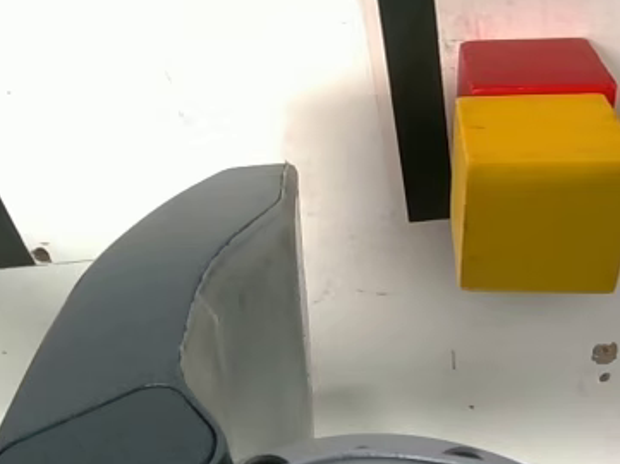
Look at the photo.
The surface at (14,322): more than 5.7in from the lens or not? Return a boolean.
True
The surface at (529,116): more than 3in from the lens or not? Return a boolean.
True
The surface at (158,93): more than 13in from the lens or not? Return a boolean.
False
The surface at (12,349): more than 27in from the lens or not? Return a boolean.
False
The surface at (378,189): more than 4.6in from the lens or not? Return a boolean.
True
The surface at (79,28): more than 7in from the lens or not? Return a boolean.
True
